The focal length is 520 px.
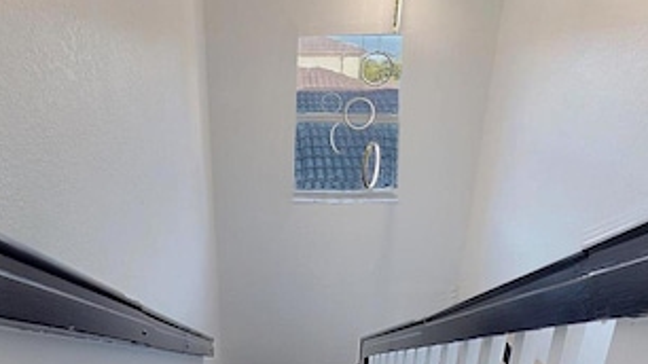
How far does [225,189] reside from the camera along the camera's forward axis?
3679 mm

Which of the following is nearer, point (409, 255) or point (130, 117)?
point (130, 117)

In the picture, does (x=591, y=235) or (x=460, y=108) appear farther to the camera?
(x=460, y=108)

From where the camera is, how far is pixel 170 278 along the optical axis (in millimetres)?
2199

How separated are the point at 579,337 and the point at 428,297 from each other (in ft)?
10.4

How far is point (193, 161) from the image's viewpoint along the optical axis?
280cm

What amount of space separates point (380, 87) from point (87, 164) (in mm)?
2680

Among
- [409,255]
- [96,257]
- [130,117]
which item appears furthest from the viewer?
[409,255]

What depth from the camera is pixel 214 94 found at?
3.41m

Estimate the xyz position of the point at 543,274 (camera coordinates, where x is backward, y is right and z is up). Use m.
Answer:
(-0.97, 0.39, -0.17)

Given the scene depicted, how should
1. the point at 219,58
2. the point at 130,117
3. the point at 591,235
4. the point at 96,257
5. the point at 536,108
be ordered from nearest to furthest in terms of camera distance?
the point at 96,257 < the point at 130,117 < the point at 591,235 < the point at 536,108 < the point at 219,58

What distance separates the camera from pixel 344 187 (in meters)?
3.86

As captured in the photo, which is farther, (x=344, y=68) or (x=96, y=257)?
(x=344, y=68)

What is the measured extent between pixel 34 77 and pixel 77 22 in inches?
10.4

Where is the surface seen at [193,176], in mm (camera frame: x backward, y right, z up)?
(-2806, -721, 18)

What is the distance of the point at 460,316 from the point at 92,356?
3.04ft

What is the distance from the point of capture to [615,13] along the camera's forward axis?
1.97 meters

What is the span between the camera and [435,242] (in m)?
3.87

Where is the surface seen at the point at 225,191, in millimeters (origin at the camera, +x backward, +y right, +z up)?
(-3685, -719, -83)

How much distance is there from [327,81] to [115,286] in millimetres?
2494

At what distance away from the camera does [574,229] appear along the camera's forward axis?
7.01 feet

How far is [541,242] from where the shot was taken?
2488mm

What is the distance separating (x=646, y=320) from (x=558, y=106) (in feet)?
6.05
